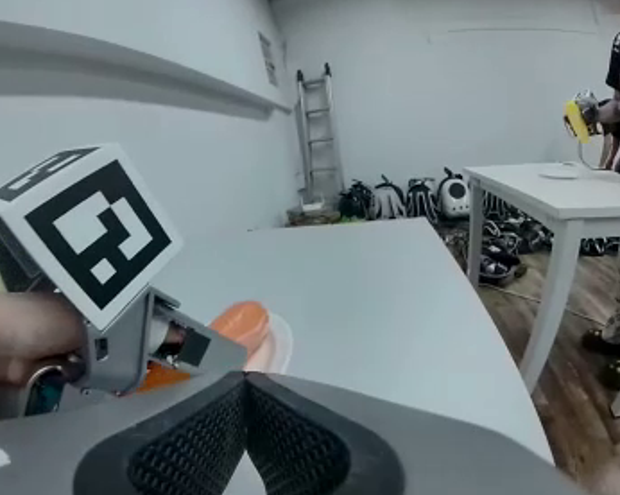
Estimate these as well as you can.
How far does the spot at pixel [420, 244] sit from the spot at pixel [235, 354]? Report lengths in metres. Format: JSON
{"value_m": 0.38}
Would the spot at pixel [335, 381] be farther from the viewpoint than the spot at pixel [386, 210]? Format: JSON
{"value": false}
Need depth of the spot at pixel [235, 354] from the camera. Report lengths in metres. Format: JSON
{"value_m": 0.18}
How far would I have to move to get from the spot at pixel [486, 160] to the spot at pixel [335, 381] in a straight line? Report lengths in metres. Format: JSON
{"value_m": 3.29}
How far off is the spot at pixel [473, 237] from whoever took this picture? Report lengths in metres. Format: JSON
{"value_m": 1.23}
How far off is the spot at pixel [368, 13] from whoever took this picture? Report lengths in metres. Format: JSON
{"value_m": 2.41}
